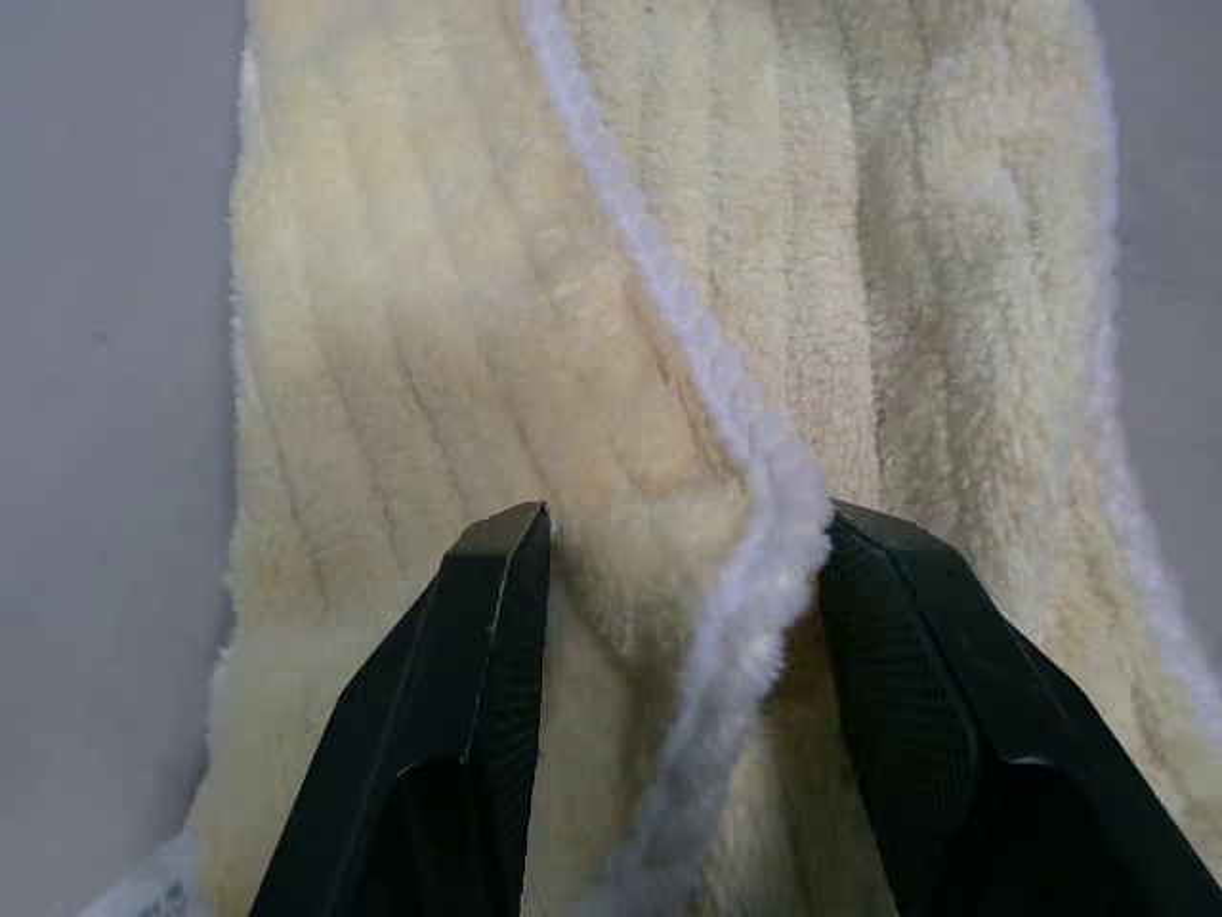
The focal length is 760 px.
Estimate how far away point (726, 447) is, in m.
0.10
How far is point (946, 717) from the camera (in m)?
0.06
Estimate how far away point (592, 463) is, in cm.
10.8
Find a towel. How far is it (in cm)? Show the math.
Pixel: (680, 272)
Endpoints: (237, 457), (1123, 457)
Size in the image = 1123 - 237 = 886 px
Actual size: about 13.3 cm
Depth = focal length * actual size / size in the image = 760 * 13.3 / 886 = 11.4 cm
